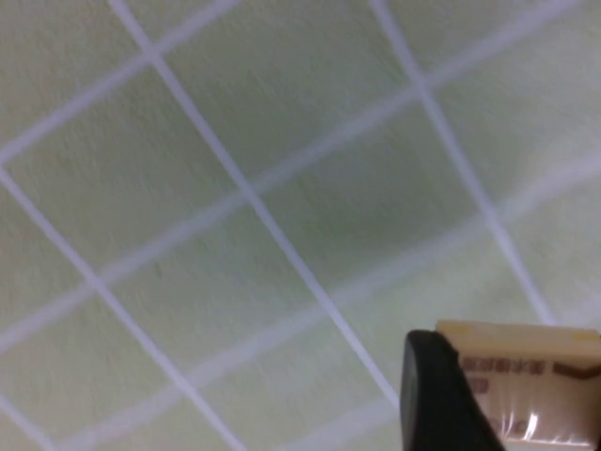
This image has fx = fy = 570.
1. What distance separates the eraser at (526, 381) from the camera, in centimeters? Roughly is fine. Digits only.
11
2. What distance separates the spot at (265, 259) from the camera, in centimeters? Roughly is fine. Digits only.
17
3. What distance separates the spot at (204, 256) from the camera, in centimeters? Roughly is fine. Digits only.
17
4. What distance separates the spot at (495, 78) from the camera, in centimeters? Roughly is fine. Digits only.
15
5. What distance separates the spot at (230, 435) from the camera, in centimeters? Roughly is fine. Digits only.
20
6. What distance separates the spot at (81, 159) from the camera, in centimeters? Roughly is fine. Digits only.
16
